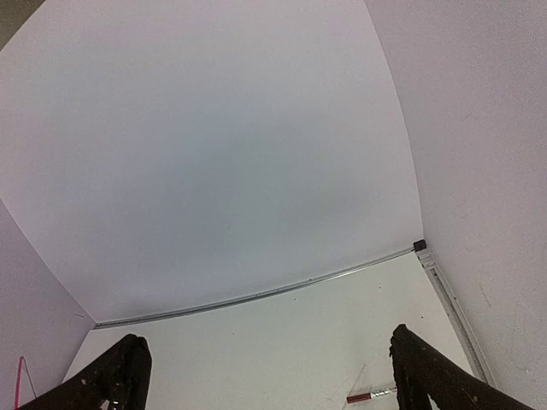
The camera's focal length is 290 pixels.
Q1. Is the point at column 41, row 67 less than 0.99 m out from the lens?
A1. Yes.

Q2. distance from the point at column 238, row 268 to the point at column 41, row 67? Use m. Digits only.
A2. 0.725

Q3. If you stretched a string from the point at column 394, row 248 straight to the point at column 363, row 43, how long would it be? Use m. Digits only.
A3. 0.479

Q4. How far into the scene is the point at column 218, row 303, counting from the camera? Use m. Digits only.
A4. 0.794

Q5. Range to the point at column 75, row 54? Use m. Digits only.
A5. 0.500

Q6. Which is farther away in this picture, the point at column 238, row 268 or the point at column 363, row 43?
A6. point at column 238, row 268

